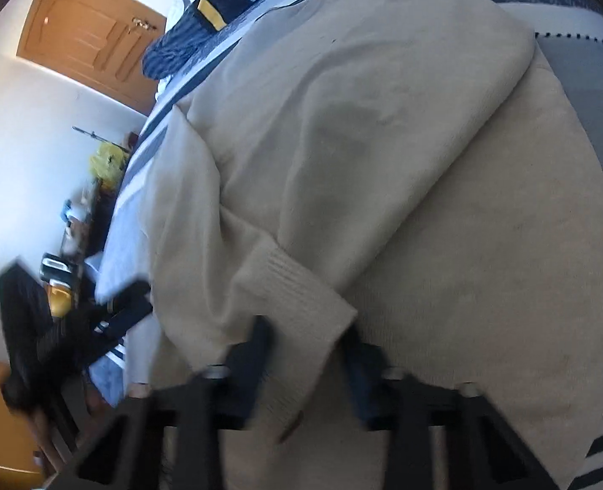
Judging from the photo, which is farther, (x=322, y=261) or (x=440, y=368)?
(x=322, y=261)

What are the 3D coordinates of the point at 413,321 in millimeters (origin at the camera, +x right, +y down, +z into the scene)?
(49, 33, 104)

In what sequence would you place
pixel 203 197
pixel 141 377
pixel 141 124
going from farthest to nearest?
pixel 141 124, pixel 141 377, pixel 203 197

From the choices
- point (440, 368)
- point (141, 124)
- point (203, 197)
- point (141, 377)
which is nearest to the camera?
point (440, 368)

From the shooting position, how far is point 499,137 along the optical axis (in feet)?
0.327

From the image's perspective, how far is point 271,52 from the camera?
0.255 m

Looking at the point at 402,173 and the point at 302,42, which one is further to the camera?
the point at 302,42

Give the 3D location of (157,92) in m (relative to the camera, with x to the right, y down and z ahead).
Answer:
(-0.629, -0.678, 0.881)

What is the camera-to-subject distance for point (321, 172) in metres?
0.149

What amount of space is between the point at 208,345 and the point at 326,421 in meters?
0.087

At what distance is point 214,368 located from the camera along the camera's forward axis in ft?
0.260

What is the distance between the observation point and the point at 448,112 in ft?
0.373

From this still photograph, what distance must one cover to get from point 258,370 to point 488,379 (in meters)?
0.096

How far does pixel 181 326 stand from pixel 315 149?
154mm

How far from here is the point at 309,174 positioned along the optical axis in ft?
0.490

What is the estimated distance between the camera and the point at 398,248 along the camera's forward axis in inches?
4.57

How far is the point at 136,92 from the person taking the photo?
1745 mm

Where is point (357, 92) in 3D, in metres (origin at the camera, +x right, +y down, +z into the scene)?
(0.038, -0.104, 0.153)

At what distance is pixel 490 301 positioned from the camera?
0.290 feet

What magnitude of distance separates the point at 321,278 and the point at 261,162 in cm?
10.8

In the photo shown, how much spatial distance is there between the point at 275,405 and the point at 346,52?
25.5 centimetres

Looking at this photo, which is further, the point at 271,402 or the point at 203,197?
the point at 203,197

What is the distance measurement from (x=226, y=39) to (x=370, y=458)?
0.781 meters
